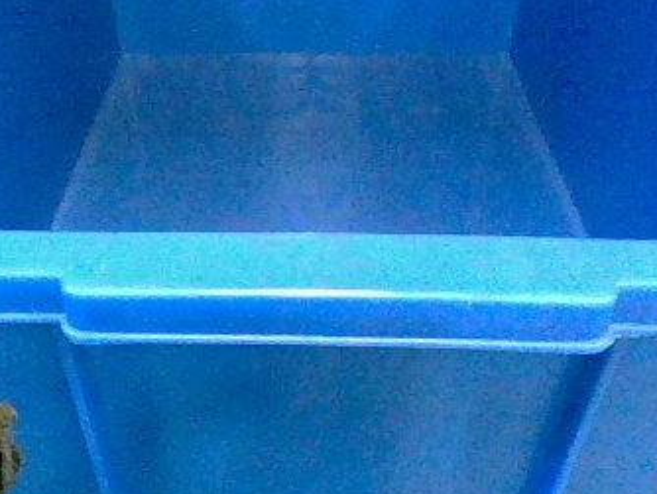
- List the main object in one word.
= Bin
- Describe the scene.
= A blue container with smooth, plain walls fills nearly the whole view, seen from above its front rim. Its visible interior looks empty. A small part of something brownish-yellow shows at the lower left edge.
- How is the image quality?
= Grainy and slightly soft.
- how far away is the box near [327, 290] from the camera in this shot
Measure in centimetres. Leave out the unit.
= 16.0
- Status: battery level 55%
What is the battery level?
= The battery level is 55%.
